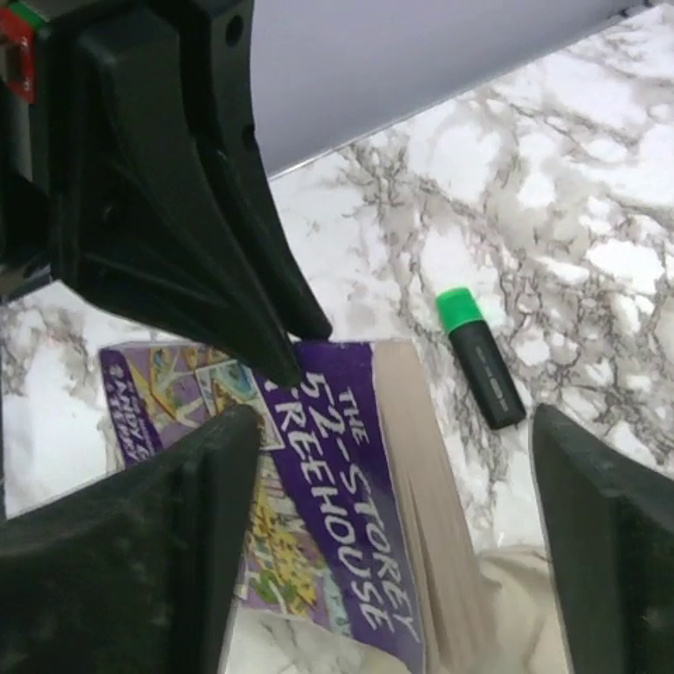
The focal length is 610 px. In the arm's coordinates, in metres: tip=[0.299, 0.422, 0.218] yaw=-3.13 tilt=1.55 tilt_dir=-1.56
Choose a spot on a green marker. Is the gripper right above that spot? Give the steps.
Green marker: at (472, 343)
Where the gripper would land: (446, 543)
Error right in the image ≈ 0.008 m
Error up in the image ≈ 0.165 m
Image right, in the arm's axes = (cos(yaw), sin(yaw)) = (cos(-3.13), sin(-3.13)) = (-1.000, -0.012)
Image up, in the arm's axes = (-sin(yaw), cos(yaw)) = (0.012, -1.000)
Move = error right × image right + error up × image up = 0.008 × (-1.000, -0.012) + 0.165 × (0.012, -1.000) = (-0.006, -0.165) m
Target = tip + move = (0.299, 0.422) + (-0.006, -0.165) = (0.293, 0.257) m
Distance to move = √((-0.006)² + (-0.165)²) = 0.165 m
Lined up (within 0.02 m)? 0.165 ≥ 0.02, so no
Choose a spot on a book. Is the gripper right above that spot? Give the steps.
Book: at (361, 567)
Where the gripper would land: (446, 543)
Error right in the image ≈ -0.035 m
Error up in the image ≈ -0.002 m
Image right, in the arm's axes = (cos(yaw), sin(yaw)) = (cos(-3.13), sin(-3.13)) = (-1.000, -0.012)
Image up, in the arm's axes = (-sin(yaw), cos(yaw)) = (0.012, -1.000)
Move = error right × image right + error up × image up = -0.035 × (-1.000, -0.012) + (-0.002) × (0.012, -1.000) = (0.035, 0.002) m
Target = tip + move = (0.299, 0.422) + (0.035, 0.002) = (0.334, 0.424) m
Distance to move = √(0.035² + 0.002²) = 0.035 m
Lined up (within 0.02 m)? 0.035 ≥ 0.02, so no
